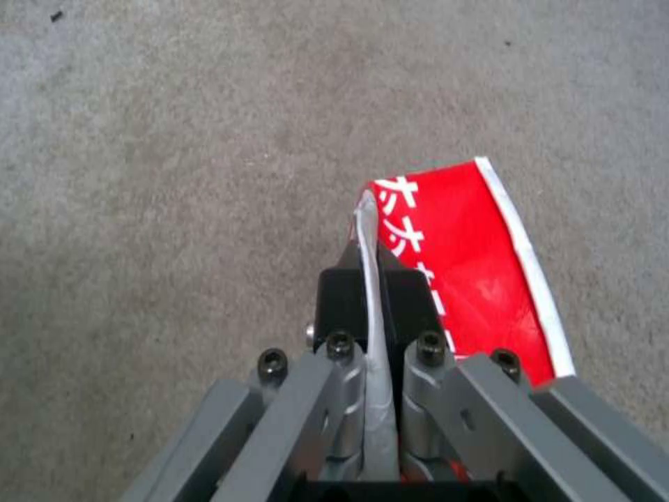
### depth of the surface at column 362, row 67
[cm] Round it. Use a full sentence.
Along the camera's viewing axis, the surface at column 362, row 67 is 30 centimetres out.

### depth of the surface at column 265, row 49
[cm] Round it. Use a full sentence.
Along the camera's viewing axis, the surface at column 265, row 49 is 30 centimetres out.

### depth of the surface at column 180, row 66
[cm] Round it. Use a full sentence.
Along the camera's viewing axis, the surface at column 180, row 66 is 29 centimetres out.

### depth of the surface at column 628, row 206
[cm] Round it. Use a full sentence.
Along the camera's viewing axis, the surface at column 628, row 206 is 24 centimetres out.

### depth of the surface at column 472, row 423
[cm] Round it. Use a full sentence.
Along the camera's viewing axis, the surface at column 472, row 423 is 8 centimetres out.

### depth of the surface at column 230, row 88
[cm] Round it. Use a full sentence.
Along the camera's viewing axis, the surface at column 230, row 88 is 27 centimetres out.

